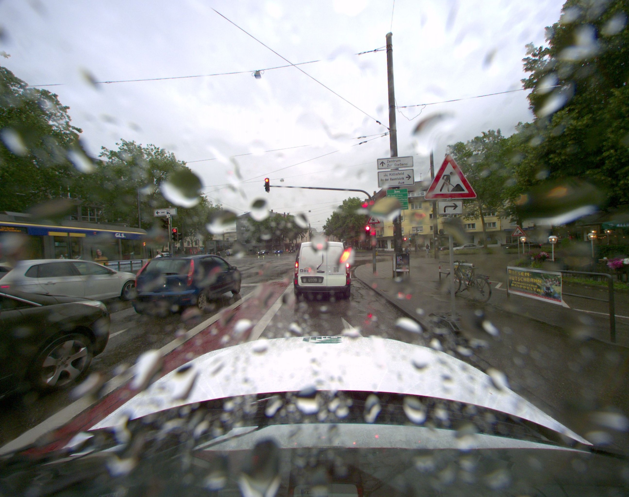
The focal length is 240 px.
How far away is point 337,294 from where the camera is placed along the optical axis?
699 centimetres

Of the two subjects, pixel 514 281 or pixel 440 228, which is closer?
pixel 514 281

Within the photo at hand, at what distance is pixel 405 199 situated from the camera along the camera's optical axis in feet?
37.5

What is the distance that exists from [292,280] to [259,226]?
7254 centimetres

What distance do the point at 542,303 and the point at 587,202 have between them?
42.1 ft

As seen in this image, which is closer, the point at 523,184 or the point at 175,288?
the point at 175,288

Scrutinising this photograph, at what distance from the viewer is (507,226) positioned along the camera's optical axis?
165 feet

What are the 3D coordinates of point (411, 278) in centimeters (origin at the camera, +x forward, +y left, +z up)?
(1157, -453, -153)

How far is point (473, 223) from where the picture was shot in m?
52.1

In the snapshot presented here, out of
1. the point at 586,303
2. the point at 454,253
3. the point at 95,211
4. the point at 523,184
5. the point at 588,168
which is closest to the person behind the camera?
the point at 586,303

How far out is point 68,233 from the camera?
36.7 feet

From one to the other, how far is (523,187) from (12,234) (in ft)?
104

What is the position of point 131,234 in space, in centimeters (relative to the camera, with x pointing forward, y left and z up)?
(1478, 1176, 76)

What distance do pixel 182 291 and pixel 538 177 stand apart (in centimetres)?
2104

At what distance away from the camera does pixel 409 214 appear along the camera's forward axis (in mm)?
11448

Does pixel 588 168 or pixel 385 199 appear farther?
pixel 588 168

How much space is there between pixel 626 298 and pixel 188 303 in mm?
13441

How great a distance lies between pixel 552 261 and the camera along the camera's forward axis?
40.7 ft

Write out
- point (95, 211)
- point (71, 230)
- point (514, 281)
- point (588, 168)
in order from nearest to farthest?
point (514, 281) < point (71, 230) < point (588, 168) < point (95, 211)

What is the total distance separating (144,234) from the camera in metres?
16.0

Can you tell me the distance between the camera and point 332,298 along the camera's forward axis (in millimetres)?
6877

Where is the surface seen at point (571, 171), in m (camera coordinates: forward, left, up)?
(14.13, -15.15, 4.48)

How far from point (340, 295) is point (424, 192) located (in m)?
3.95
